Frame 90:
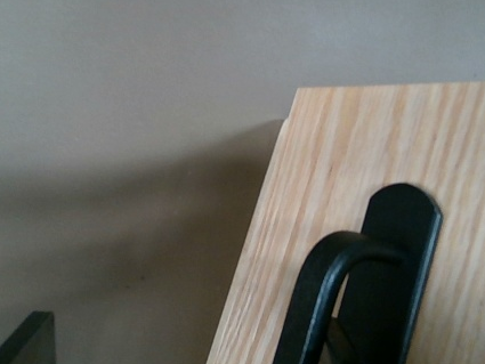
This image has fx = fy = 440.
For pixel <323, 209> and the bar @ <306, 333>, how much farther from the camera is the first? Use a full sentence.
Pixel <323, 209> is more remote from the camera than the bar @ <306, 333> by 6.7 centimeters.
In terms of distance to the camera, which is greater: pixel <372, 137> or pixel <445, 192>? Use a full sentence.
In this photo, of pixel <372, 137> and pixel <445, 192>, the more distant one is pixel <372, 137>.
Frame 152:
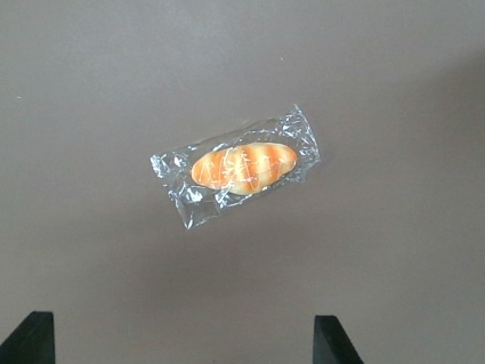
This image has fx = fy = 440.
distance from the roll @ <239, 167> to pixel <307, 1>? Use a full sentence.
The distance of the roll @ <239, 167> from pixel <307, 1> is about 22.4 centimeters.
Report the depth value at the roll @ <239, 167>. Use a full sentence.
The distance from the camera to the roll @ <239, 167> is 54.6 centimeters.
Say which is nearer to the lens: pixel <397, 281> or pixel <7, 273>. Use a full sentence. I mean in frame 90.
Comparing how far pixel <397, 281> and pixel <7, 273> are from the camera, the nearer is pixel <397, 281>.
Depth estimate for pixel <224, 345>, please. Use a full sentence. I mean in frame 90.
By my estimate, pixel <224, 345> is 23.2 centimeters from the camera.
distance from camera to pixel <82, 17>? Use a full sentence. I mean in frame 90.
By my estimate, pixel <82, 17> is 31.6 centimeters from the camera.
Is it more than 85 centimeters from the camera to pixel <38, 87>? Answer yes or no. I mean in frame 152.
no
